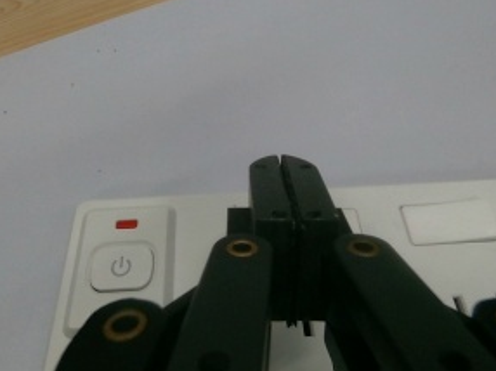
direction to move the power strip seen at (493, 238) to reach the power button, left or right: left
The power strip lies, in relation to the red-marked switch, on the right side of it in the image.
